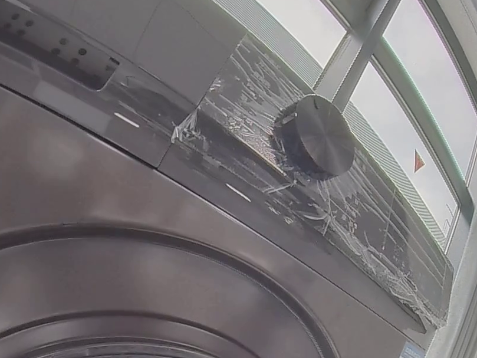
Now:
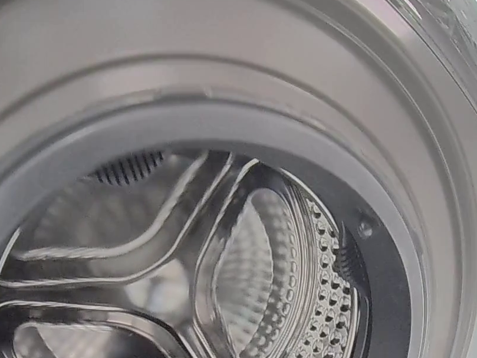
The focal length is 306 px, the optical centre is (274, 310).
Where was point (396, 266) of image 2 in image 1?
out of view
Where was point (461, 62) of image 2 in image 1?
[339, 253]
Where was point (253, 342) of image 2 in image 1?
out of view
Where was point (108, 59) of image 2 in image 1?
[21, 324]
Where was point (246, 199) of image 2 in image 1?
hidden
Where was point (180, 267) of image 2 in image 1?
out of view
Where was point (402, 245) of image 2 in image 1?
out of view
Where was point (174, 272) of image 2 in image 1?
out of view
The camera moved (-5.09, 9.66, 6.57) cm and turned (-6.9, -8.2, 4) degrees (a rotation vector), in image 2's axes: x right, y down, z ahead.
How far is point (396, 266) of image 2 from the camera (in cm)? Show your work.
Same point in image 1: out of view, so can't triangulate
Estimated depth ≈ 19.8 cm
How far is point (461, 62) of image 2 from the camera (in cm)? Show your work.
Same point in image 1: (339, 253)
Lens distortion: too large to triangulate
Estimated depth ≈ 15.5 cm
